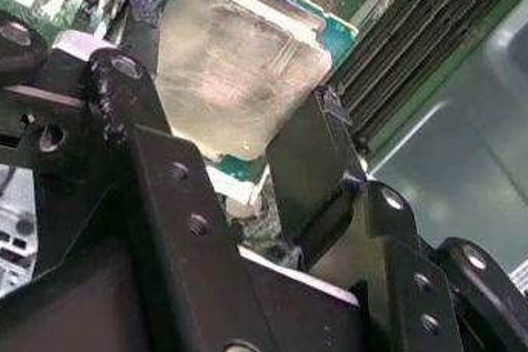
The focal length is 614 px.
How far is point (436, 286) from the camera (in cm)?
9.4
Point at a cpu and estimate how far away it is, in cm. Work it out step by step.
Pixel: (238, 66)
Edge pixels: (158, 20), (301, 102)
Apparent size = √((301 − 158)² + (102 − 20)²) = 165 px
Physical size ≈ 4.1 cm
Depth = focal length × physical size ÷ apparent size = 614 × 4.1 ÷ 165 = 15.3 cm
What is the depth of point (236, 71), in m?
0.15
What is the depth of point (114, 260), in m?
0.08
